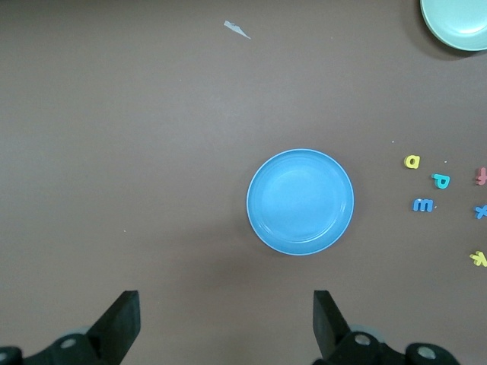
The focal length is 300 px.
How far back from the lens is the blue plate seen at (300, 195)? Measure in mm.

555 millimetres

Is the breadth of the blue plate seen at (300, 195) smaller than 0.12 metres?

no

